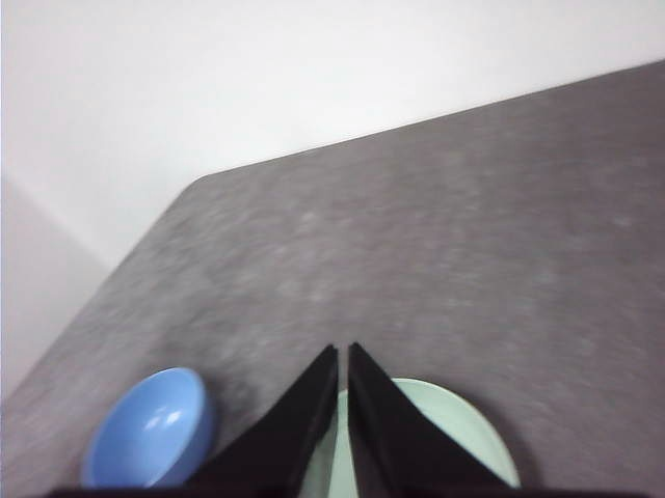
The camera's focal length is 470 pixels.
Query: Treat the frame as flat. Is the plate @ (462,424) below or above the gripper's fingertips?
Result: In the frame, the plate @ (462,424) is below the gripper's fingertips.
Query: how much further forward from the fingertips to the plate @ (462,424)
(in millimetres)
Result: The plate @ (462,424): 171 millimetres.
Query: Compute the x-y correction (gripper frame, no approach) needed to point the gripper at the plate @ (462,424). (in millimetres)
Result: Move 89 millimetres right and 175 millimetres down.
